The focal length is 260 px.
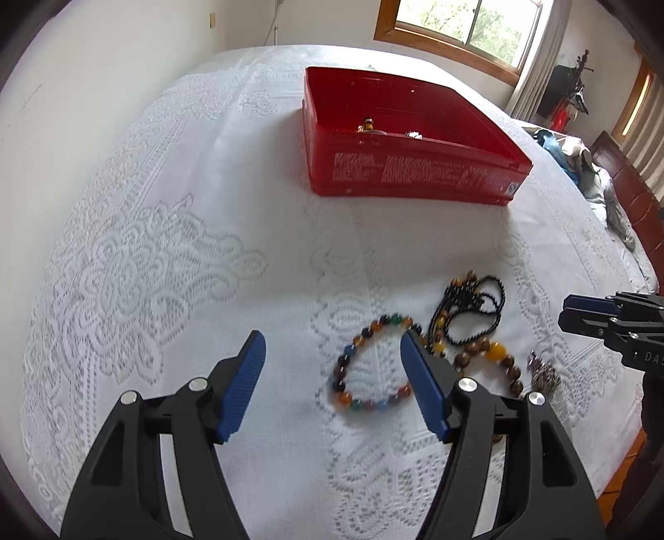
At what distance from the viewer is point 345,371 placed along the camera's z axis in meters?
0.145

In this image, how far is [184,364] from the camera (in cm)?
13.9

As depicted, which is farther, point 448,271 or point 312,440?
point 448,271

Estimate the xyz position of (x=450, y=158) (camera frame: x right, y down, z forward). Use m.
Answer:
(0.105, -0.103, 0.195)

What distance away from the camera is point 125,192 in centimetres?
21.5

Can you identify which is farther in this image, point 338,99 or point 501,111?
point 501,111

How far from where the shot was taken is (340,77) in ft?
0.964

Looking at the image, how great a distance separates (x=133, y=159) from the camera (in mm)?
249

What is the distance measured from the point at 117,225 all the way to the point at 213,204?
0.379 feet

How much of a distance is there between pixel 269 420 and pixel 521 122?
1.895 metres

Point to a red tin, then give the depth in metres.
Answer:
[415, 175], 0.210 metres

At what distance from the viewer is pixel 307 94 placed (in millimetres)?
216

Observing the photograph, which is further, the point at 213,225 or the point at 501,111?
the point at 501,111

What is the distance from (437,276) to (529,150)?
494 mm

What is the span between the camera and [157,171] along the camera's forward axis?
23.4 centimetres

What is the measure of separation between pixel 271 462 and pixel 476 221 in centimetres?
27.2

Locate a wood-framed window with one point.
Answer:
(464,29)

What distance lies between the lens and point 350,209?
21.8 centimetres

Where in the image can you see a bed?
[623, 207]

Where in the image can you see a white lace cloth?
(165,249)

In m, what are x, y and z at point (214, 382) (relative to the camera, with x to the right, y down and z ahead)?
(-0.042, 0.038, 0.077)
